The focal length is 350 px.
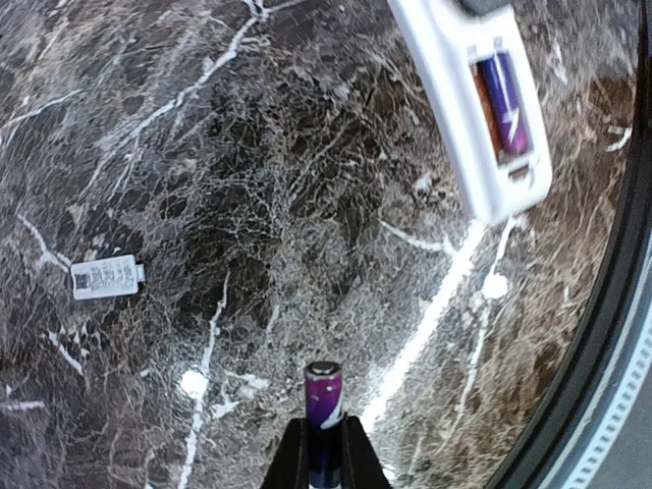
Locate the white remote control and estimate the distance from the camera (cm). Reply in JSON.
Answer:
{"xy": [464, 92], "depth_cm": 11.4}

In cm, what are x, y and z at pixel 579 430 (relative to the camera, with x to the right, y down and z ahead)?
(22.1, 15.6, 20.8)

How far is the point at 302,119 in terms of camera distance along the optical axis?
0.703 feet

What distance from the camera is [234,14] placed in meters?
0.218

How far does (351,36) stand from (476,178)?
0.158 m

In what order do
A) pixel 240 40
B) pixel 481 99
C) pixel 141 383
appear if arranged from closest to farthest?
pixel 481 99, pixel 141 383, pixel 240 40

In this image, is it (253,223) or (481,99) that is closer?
(481,99)

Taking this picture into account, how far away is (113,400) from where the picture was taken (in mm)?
194

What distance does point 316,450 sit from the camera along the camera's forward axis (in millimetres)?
85

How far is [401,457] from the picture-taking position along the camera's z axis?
0.202m

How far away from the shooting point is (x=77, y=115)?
0.206 metres

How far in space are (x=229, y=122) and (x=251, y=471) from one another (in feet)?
0.752

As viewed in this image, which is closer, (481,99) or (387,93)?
(481,99)

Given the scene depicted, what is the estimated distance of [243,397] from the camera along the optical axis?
20.0 cm

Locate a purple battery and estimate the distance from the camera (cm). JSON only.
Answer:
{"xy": [324, 391], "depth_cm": 8.4}

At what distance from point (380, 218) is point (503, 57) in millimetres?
122

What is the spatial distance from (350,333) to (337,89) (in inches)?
6.21

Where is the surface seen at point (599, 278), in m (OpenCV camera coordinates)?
(0.229, 0.027, 0.219)

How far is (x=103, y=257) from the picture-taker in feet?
0.659
